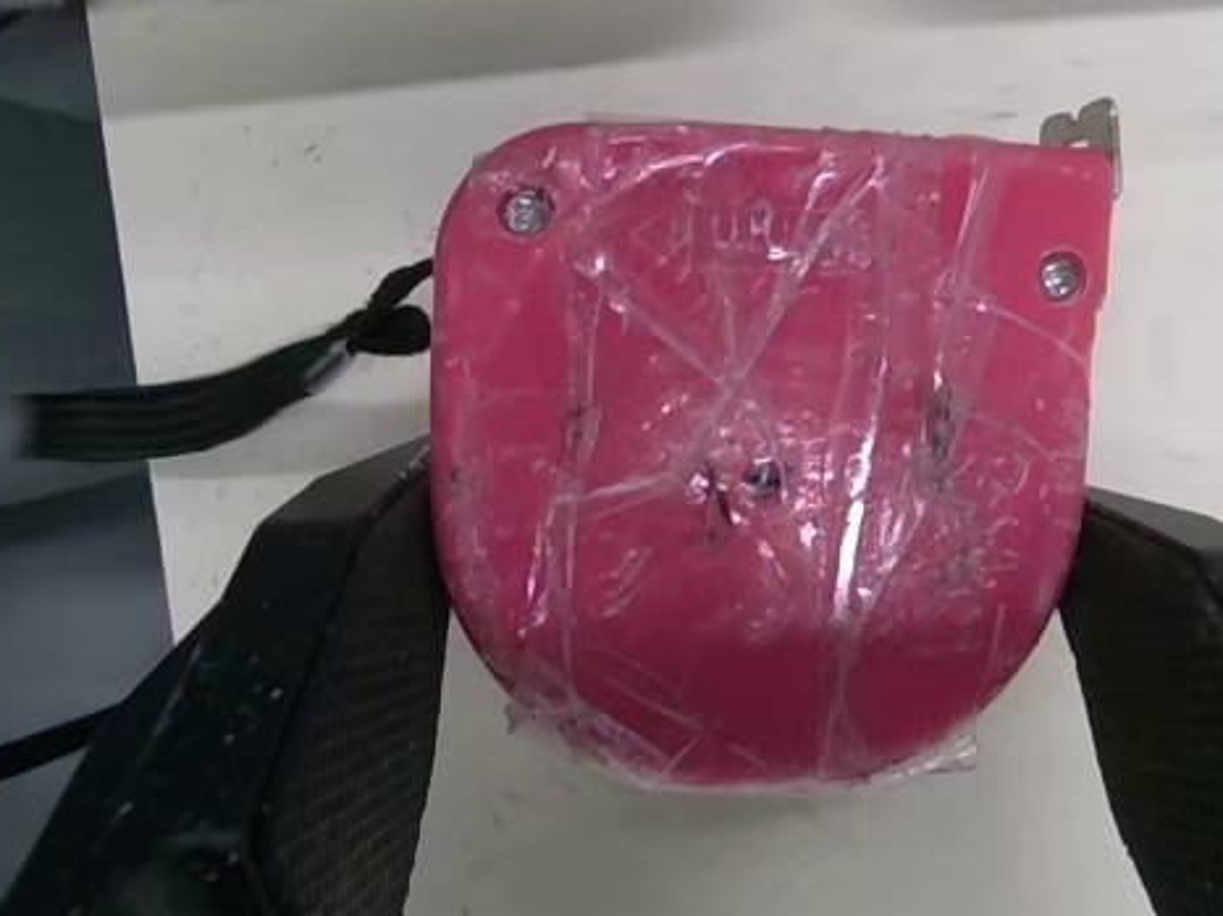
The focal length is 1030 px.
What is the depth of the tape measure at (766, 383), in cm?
8.7
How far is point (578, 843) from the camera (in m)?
0.110
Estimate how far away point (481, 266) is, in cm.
8.5
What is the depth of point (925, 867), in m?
0.110
